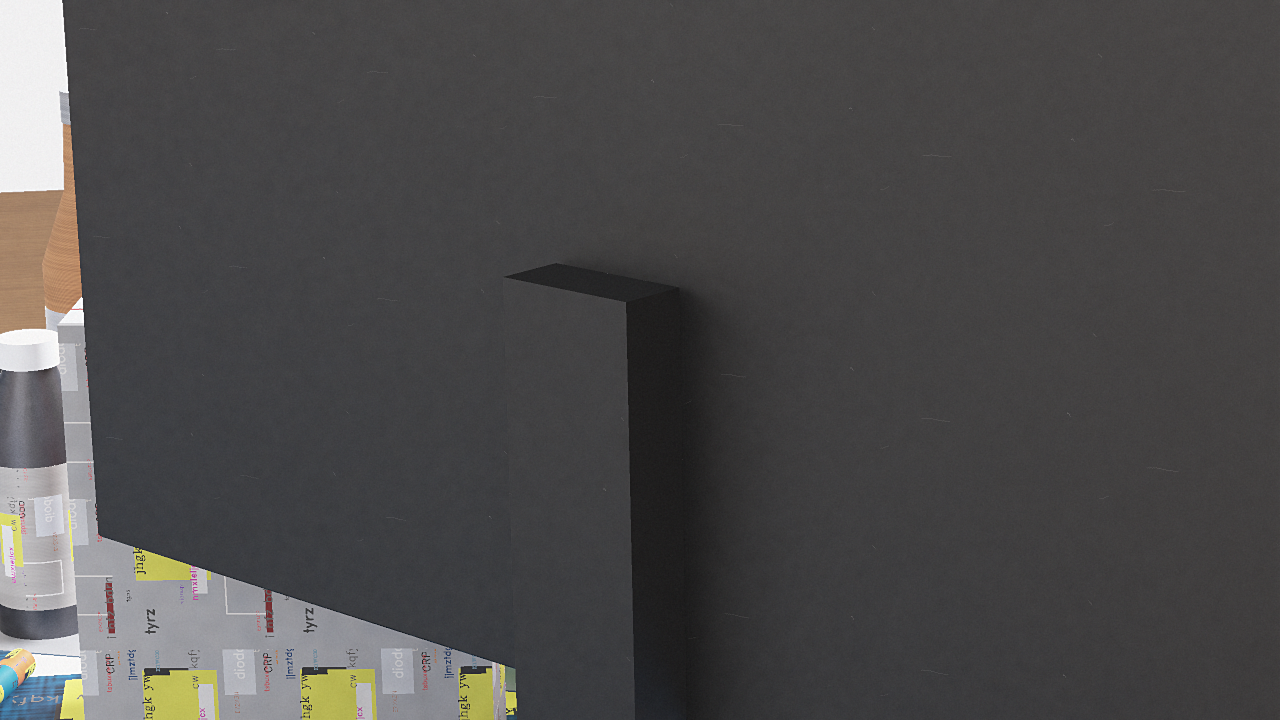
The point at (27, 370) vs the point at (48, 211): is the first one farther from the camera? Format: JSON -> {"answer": false}
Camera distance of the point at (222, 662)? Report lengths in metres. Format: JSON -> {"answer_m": 1.32}
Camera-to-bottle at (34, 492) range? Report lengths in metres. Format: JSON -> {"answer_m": 1.50}
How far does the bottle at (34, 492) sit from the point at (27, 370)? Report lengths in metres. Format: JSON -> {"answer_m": 0.06}
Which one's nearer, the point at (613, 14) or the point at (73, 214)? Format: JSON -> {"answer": "point at (613, 14)"}
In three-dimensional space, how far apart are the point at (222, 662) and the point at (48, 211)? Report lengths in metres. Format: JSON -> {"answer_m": 4.64}
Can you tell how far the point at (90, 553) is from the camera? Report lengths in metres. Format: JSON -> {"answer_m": 1.31}
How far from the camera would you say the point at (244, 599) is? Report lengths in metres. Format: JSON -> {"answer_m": 1.31}
